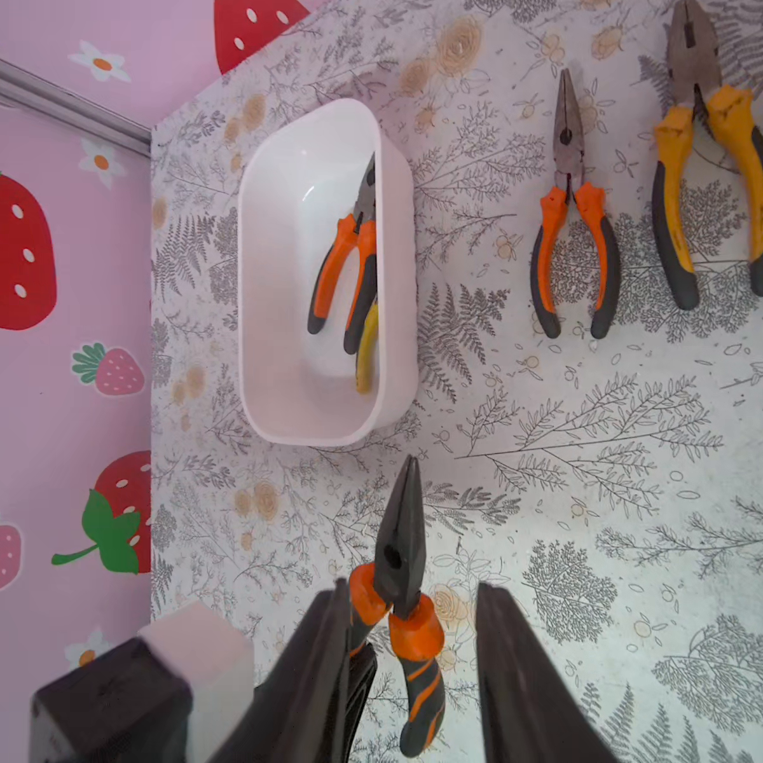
Question: In a straight line, is the orange-and-black pliers at column 358, row 226 more than 42cm from where the gripper's fingertips are?
Answer: No.

Question: Assuming the orange-and-black pliers at column 358, row 226 stays put, should the glossy white storage box at column 303, row 404 be carried down or up in the picture to reach it?
Answer: Up.

Question: Does the glossy white storage box at column 303, row 404 show up to the right of the hand in the frame?
Answer: No.

